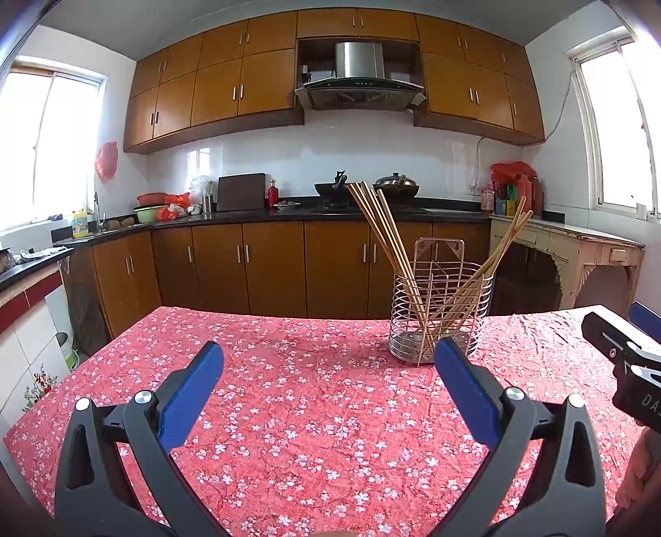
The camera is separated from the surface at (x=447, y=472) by 0.16 m.
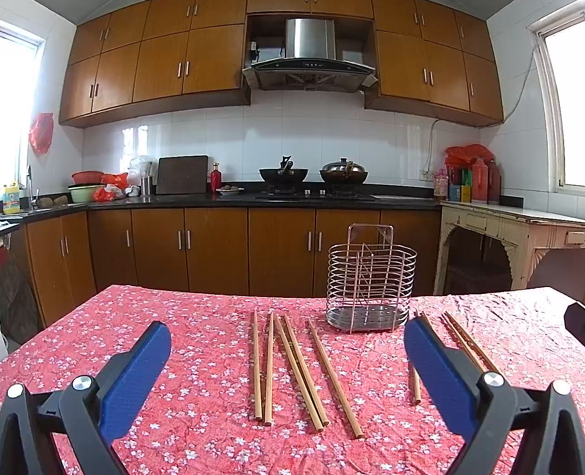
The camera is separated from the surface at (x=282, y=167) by 1.65 m.
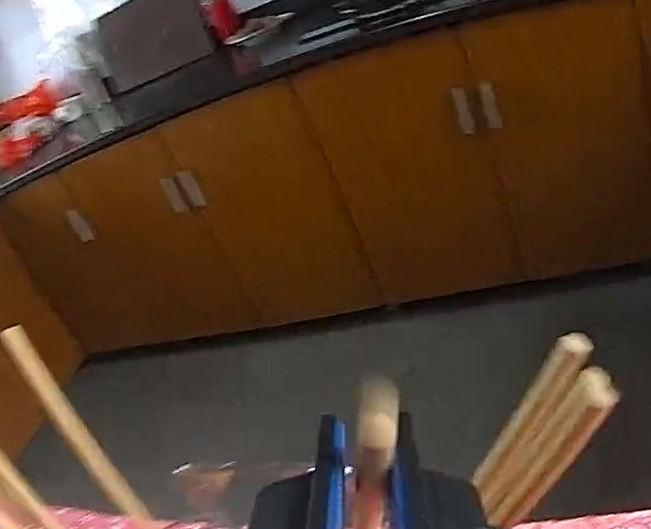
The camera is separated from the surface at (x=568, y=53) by 1.07 m.
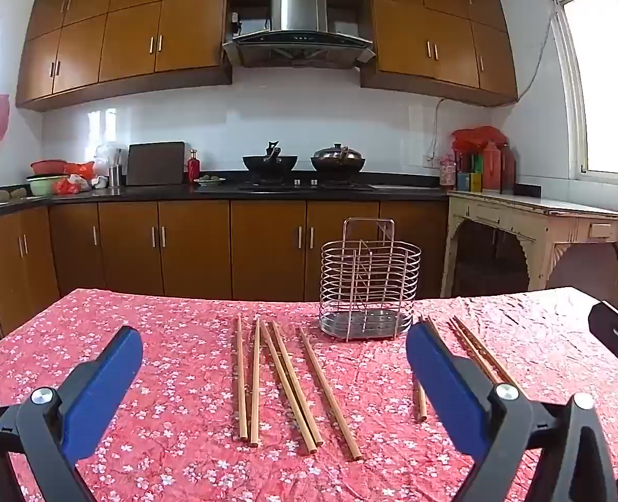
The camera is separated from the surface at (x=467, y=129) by 2.06 m.
